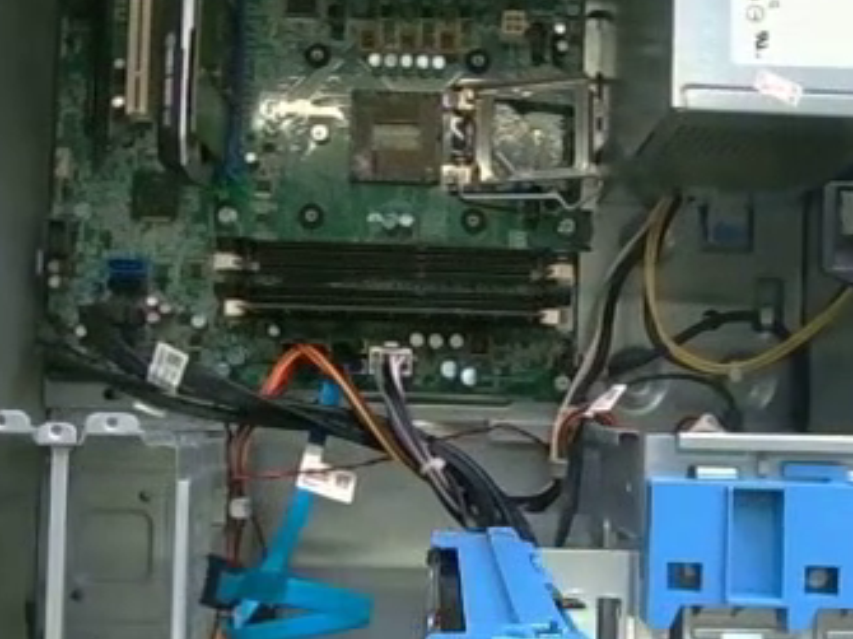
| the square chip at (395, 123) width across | 40 mm. |
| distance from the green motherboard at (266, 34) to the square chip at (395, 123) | 74 mm. |
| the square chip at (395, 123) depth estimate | 464 mm. |
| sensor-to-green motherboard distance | 467 mm. |
